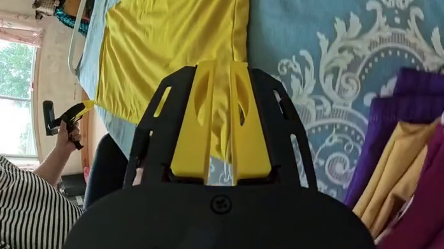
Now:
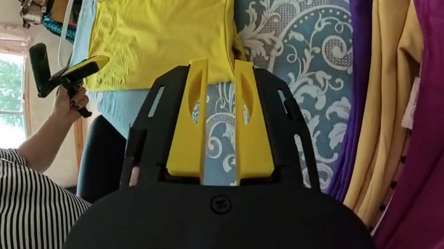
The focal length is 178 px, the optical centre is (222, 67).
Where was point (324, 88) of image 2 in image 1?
hidden
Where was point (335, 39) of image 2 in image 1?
[341, 156]
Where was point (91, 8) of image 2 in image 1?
[102, 16]
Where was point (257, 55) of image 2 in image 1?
hidden
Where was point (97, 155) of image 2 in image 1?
[105, 173]
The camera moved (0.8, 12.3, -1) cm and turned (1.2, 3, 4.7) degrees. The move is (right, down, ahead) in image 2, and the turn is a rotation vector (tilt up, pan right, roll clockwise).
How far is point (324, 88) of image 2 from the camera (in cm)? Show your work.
In image 1: hidden, so can't triangulate
Depth by eye ~ 17.3 cm
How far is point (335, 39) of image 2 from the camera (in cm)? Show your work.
In image 1: (341, 156)
Lens distortion: too large to triangulate
Depth by eye ~ 17.2 cm
